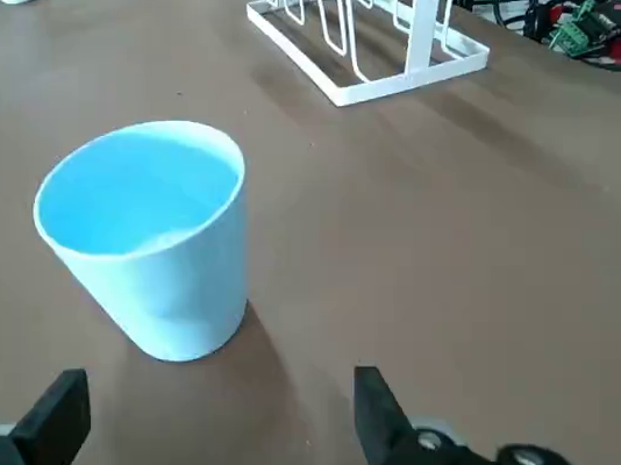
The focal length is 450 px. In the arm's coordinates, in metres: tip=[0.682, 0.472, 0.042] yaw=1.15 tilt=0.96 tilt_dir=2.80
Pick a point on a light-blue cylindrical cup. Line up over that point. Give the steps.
Light-blue cylindrical cup: pixel (141, 213)
Spot straight below the gripper: (239, 415)
Gap right in the picture ≈ -0.042 m
Gap up in the picture ≈ 0.080 m
Picture right, in the arm's axes = (cos(yaw), sin(yaw)) = (cos(1.15), sin(1.15)) = (0.408, 0.913)
Picture up, in the arm's axes = (-sin(yaw), cos(yaw)) = (-0.913, 0.408)
Move = gap right × picture right + gap up × picture up = -0.042 × (0.408, 0.913) + 0.080 × (-0.913, 0.408) = (-0.090, -0.006) m
Target = tip + move = (0.682, 0.472) + (-0.090, -0.006) = (0.592, 0.466) m
Length of the move = √((-0.090)² + (-0.006)²) = 0.090 m
Lined up before moving (within 0.02 m)? 0.090 ≥ 0.02, so no
